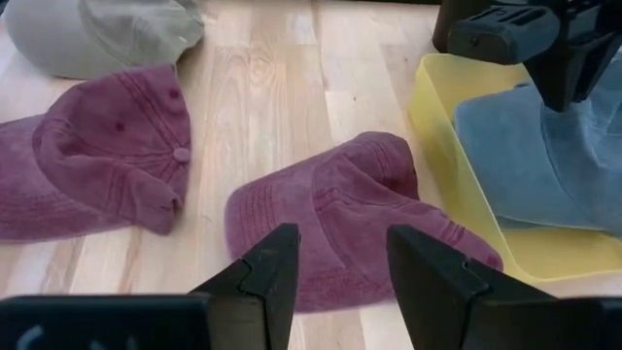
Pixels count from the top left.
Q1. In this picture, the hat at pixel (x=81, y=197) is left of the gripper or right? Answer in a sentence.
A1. The hat at pixel (x=81, y=197) lies to the gripper's left.

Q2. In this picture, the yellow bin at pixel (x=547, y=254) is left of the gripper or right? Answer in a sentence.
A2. The yellow bin lies to the gripper's right.

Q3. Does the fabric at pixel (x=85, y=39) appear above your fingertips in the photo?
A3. Yes.

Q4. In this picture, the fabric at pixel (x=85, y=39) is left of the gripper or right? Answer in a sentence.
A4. The fabric at pixel (x=85, y=39) lies to the gripper's left.

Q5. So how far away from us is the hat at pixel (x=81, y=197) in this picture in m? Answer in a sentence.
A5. From where the picture was taken, the hat at pixel (x=81, y=197) is about 0.262 metres away.

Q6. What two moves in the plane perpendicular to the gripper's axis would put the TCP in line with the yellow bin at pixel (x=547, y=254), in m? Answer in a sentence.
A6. In the gripper frame, pointing the fingers straight at the yellow bin at pixel (x=547, y=254) calls for a shift of 0.221 metres right and 0.123 metres down.

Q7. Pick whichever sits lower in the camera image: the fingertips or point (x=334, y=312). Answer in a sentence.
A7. Point (x=334, y=312) is lower in the camera image.

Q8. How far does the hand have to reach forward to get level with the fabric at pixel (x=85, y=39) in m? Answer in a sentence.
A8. The remaining forward travel before the fingers are even with the fabric at pixel (x=85, y=39) is 0.296 metres.

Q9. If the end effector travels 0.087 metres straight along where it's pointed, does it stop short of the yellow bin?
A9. yes

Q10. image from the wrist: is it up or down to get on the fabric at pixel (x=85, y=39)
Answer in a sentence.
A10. Seen from the hand camera, aiming at the fabric at pixel (x=85, y=39) calls for a shift up.

